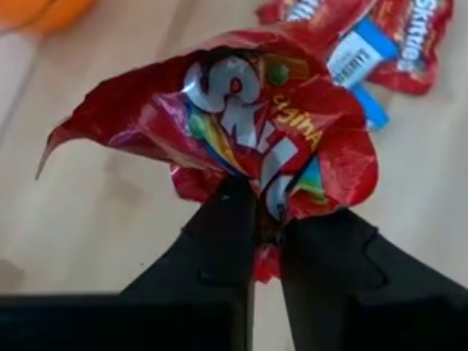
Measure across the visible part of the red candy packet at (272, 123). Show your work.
Real size ≈ 5.8 cm
Edge pixels: (94, 89), (372, 142)
Size in pixels = √((372 - 94)² + (142 - 89)²) = 283 px
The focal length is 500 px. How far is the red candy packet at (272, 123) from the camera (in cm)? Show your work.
Depth = focal length × real size / size in pixels = 500 × 5.8 / 283 = 10.2 cm
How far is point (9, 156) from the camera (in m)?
0.395
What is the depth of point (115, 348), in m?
0.036
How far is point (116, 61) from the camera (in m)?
0.393
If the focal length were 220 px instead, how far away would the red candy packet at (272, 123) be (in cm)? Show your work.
Depth = focal length × real size / size in pixels = 220 × 5.8 / 283 = 4.5 cm
